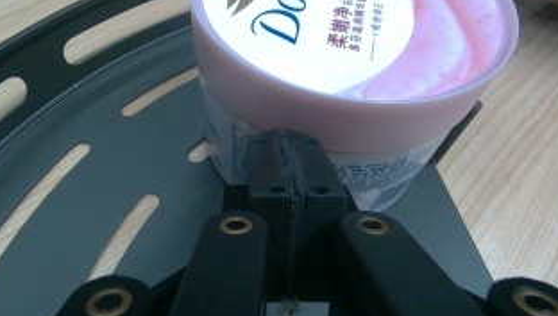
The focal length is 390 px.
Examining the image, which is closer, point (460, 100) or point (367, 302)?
point (367, 302)

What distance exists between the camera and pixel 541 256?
157 mm

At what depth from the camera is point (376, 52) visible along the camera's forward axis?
9.8 centimetres

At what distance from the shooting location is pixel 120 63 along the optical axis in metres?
0.18

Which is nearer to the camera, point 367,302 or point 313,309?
point 367,302

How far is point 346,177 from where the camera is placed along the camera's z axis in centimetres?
11.3

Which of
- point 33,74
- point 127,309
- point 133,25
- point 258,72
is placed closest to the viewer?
point 127,309

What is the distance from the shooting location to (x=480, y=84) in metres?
0.09

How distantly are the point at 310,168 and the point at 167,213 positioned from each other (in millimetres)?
83

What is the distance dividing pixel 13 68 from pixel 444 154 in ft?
0.60

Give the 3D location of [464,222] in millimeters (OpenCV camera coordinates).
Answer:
(73, 26, 161)

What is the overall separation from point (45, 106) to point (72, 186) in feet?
0.14

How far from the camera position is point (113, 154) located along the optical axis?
6.26 inches

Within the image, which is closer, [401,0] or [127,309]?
[127,309]

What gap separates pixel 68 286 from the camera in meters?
0.13

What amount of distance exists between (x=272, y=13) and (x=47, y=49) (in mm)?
106

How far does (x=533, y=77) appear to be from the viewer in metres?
0.22

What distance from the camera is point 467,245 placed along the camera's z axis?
15.4 cm

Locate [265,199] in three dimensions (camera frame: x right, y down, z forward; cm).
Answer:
(-0.3, 0.8, 7.6)

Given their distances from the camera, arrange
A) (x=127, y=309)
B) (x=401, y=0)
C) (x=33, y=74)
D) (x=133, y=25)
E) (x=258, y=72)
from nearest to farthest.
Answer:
(x=127, y=309)
(x=258, y=72)
(x=401, y=0)
(x=33, y=74)
(x=133, y=25)

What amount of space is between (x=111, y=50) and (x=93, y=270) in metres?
0.10

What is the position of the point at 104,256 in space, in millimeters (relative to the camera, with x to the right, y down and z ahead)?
(-63, 36, 135)

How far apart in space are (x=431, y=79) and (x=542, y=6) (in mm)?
220
